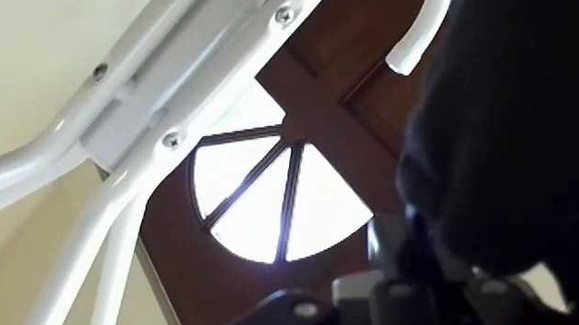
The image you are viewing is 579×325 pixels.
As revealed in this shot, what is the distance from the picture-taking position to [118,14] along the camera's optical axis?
175.4 cm

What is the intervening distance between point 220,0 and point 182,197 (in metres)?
1.476

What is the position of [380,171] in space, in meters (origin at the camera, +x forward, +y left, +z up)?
(1.446, -0.193, -0.020)

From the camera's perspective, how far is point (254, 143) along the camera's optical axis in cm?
167.6

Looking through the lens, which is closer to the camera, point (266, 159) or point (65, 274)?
point (65, 274)

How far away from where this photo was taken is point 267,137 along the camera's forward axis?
165.6 centimetres

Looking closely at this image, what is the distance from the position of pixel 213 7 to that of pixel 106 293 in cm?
20.7

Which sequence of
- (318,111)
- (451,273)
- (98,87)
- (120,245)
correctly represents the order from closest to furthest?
(451,273), (98,87), (120,245), (318,111)

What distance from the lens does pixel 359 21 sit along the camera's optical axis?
1594mm

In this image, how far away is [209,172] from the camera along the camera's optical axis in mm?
1734

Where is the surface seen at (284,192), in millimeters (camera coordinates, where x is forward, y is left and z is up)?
(1587, 11, -70)

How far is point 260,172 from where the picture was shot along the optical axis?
1644 mm

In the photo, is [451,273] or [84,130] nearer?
[451,273]

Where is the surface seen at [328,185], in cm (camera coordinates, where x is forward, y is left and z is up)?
(153.2, -8.8, -5.3)

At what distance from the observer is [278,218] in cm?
159.0

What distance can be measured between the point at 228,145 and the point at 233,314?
421 millimetres

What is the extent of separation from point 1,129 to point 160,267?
55.1cm

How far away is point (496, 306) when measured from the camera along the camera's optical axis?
0.399ft

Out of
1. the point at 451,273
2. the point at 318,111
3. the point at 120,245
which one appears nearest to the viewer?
the point at 451,273

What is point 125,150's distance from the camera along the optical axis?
34.8 centimetres

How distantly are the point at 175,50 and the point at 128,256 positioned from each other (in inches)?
5.75

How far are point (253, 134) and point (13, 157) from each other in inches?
52.76
